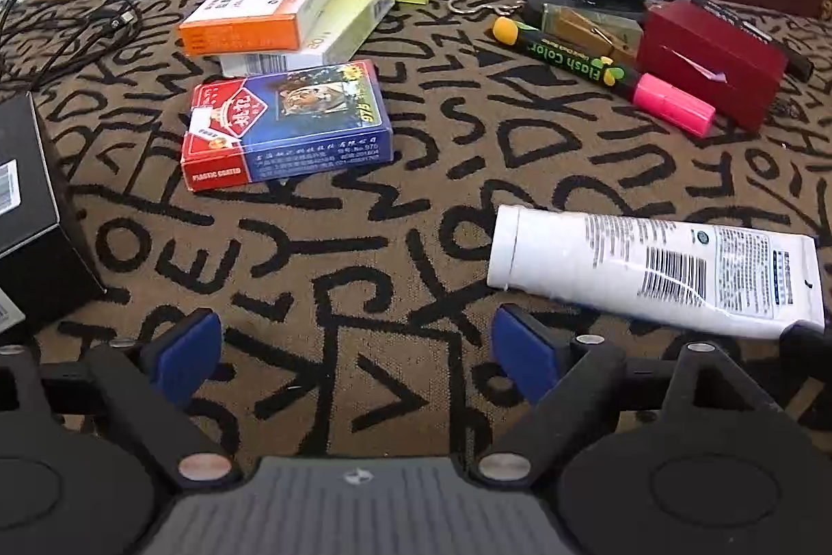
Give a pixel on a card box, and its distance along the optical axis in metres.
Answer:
(287, 123), 0.159 meters
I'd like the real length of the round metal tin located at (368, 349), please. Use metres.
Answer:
The camera can't see the round metal tin from here.
